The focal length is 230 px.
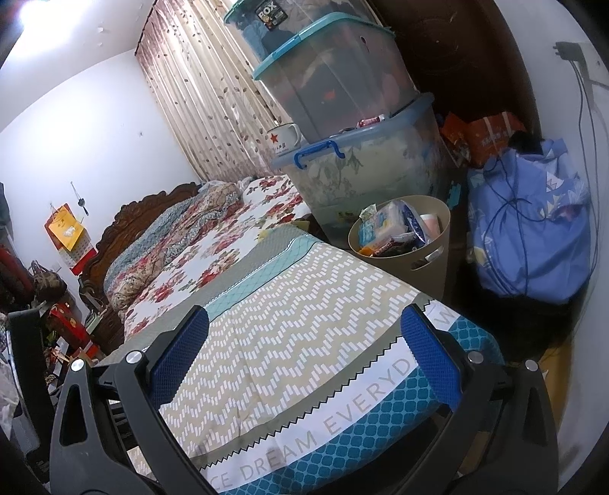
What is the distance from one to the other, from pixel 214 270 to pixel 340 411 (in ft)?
2.671

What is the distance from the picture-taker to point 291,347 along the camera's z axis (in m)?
0.299

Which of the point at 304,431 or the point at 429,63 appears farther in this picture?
the point at 429,63

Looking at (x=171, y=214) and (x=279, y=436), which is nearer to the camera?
(x=279, y=436)

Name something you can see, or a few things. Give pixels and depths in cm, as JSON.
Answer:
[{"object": "enamel mug", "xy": [284, 139], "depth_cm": 67.6}, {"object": "beige waste bin", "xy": [438, 248], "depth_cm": 36.5}]

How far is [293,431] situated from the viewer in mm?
188

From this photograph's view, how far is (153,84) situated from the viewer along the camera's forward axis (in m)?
1.853

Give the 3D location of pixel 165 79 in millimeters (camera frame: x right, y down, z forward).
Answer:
(-1485, -1769, 1697)

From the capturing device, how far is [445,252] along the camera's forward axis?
38.7 cm

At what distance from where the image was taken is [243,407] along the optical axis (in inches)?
9.16

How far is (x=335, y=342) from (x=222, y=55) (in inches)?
73.29

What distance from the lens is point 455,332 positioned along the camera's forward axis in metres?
0.199

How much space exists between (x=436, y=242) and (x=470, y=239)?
29.8 cm

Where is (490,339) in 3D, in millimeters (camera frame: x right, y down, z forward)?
(191, 97, 171)

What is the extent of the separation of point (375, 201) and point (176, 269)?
1.187 meters

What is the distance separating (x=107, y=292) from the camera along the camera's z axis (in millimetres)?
1441

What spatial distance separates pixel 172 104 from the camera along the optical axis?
1.909 metres
